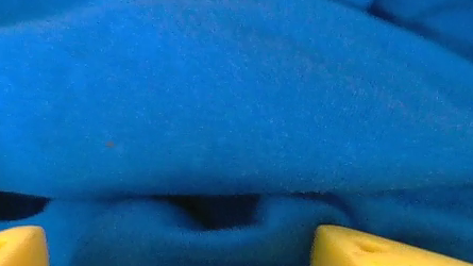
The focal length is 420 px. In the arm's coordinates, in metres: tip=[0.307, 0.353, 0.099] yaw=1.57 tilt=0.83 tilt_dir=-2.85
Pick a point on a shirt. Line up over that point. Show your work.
Shirt: pixel (184, 104)
Where the gripper would land: (180, 245)
Offset right in the image ≈ 0.002 m
Offset up in the image ≈ 0.033 m
Image right, in the arm's axes = (cos(yaw), sin(yaw)) = (cos(1.57), sin(1.57)) = (0.001, 1.000)
Image up, in the arm's axes = (-sin(yaw), cos(yaw)) = (-1.000, 0.001)
Move = offset right × image right + offset up × image up = 0.002 × (0.001, 1.000) + 0.033 × (-1.000, 0.001) = (-0.033, 0.002) m
Target = tip + move = (0.307, 0.353) + (-0.033, 0.002) = (0.274, 0.355) m
Length of the move = √((-0.033)² + 0.002²) = 0.033 m
Lined up to begin with (within 0.02 m)? 0.033 ≥ 0.02, so no
